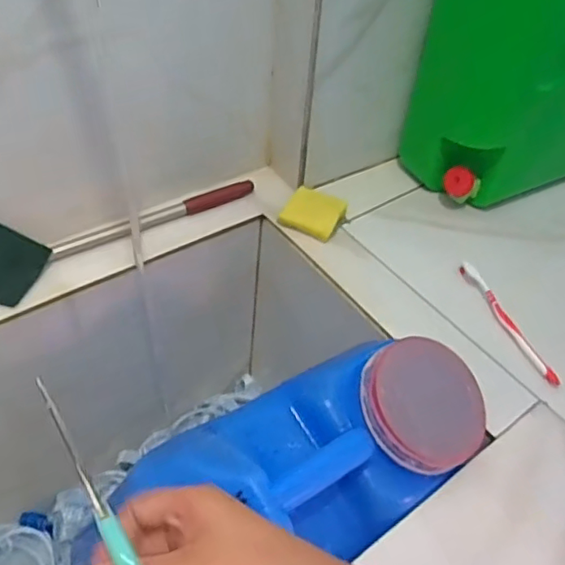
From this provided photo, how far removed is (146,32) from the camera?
25.03 inches

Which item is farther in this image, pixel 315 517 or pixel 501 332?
pixel 501 332

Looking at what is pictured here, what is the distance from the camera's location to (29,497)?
2.848 ft

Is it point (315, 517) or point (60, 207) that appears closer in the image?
point (315, 517)

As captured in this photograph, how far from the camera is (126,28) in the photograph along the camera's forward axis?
0.62 meters

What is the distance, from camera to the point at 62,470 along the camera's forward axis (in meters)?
0.88

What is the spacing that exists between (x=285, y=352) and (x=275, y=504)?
48.6cm

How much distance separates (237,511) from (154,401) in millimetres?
656

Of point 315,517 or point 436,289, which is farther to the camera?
point 436,289

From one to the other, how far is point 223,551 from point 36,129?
1.637 feet

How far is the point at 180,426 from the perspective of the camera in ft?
3.09

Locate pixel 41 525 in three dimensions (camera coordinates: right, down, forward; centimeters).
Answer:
(-33.3, 33.6, 85.3)

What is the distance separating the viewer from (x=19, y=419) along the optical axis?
83.2 cm

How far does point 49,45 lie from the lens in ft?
1.90

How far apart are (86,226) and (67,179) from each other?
0.221 feet

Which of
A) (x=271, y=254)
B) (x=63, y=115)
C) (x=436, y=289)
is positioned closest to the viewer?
(x=63, y=115)

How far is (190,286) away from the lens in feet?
2.79

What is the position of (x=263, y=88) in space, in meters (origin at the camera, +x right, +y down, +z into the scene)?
(-0.024, -0.250, 0.746)

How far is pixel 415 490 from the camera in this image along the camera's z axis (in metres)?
0.52

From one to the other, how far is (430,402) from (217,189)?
404mm

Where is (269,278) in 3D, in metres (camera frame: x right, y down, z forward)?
(-0.018, -0.007, 0.852)

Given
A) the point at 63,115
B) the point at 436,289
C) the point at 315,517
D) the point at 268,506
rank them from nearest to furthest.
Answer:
the point at 268,506 → the point at 315,517 → the point at 63,115 → the point at 436,289

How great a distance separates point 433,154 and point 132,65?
15.79 inches
